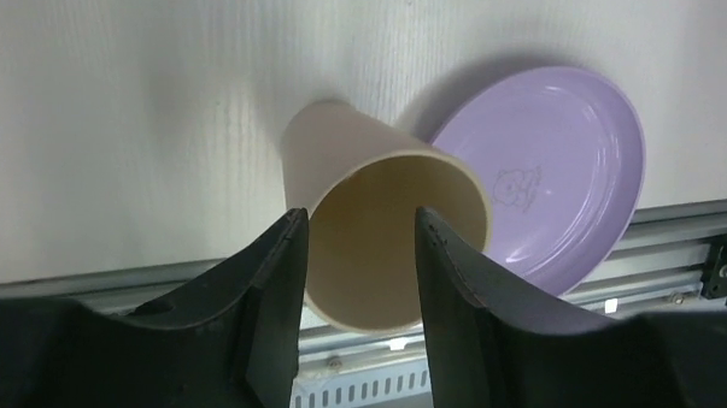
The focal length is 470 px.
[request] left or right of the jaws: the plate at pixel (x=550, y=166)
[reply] right
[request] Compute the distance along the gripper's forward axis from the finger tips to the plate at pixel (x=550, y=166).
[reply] 14.6 cm
